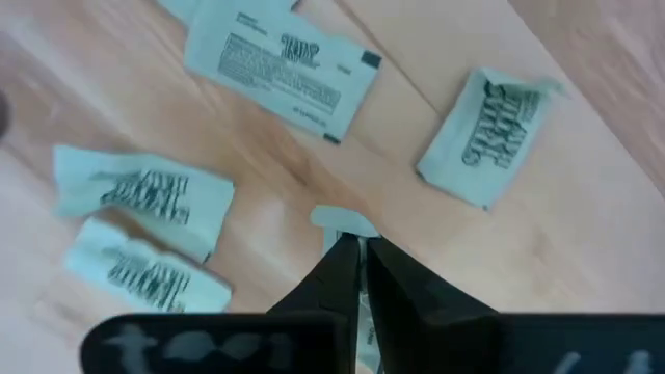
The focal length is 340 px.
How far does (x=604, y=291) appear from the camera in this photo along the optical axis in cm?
14.2

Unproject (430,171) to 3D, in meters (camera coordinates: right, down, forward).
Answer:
(0.037, -0.007, 0.128)

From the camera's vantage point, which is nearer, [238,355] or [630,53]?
[238,355]

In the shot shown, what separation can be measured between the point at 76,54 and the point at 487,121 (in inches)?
5.89

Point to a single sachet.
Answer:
(345, 220)

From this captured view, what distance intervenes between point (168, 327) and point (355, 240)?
0.225 feet

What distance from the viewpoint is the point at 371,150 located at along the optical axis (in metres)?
0.13

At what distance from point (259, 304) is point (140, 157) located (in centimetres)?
7.4

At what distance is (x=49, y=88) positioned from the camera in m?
0.12

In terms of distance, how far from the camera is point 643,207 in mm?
135

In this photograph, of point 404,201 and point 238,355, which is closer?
point 238,355

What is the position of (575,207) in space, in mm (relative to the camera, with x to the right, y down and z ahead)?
(97, 7, 134)

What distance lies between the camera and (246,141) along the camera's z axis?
126 mm

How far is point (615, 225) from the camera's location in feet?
0.45

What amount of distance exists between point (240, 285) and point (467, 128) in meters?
0.11

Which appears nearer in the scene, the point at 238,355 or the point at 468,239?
the point at 238,355

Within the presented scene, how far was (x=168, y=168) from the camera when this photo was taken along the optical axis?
126 millimetres

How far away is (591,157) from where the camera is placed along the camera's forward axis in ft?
0.43
